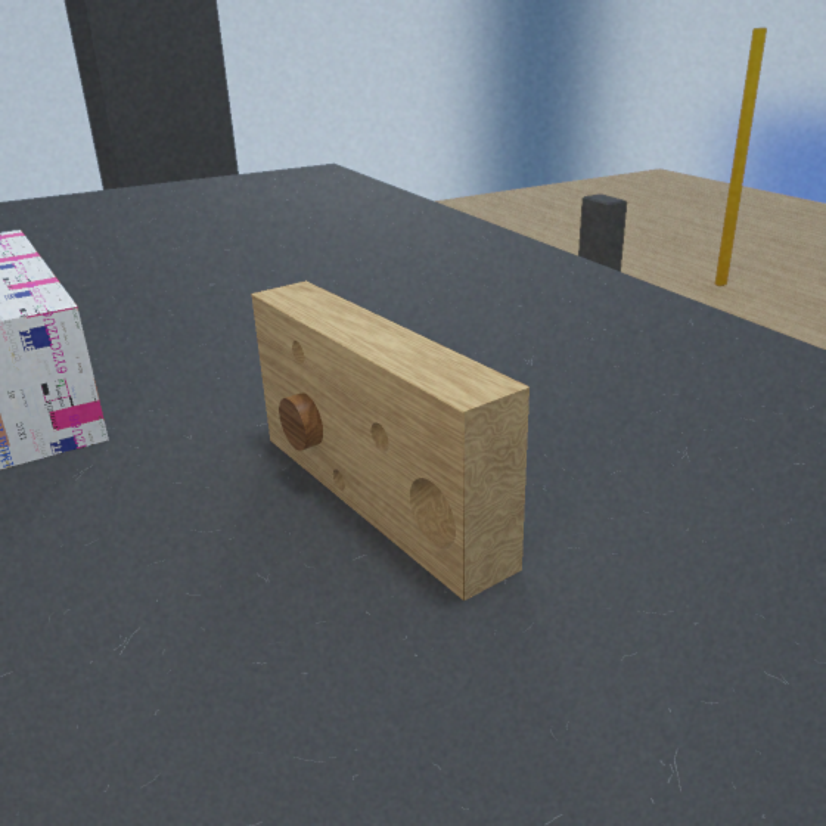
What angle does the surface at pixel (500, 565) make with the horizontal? 90 deg
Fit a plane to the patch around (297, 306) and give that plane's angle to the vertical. 90 deg
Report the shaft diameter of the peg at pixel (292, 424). 3.4 centimetres
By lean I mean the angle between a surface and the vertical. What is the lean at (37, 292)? 90 deg
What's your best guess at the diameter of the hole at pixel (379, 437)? 1.7 centimetres
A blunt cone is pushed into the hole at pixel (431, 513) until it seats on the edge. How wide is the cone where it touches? 3.9 centimetres
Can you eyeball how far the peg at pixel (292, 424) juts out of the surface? 1.2 centimetres
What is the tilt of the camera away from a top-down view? 63 deg
